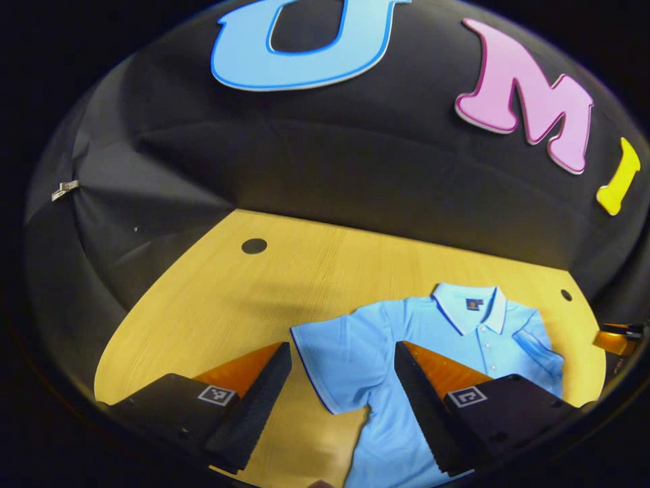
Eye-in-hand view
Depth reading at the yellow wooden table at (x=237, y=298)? 31.8cm
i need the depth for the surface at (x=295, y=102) 25.4cm
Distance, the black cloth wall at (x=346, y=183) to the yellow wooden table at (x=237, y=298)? 28.5cm
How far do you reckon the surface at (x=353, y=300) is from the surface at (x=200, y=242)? 35.8cm
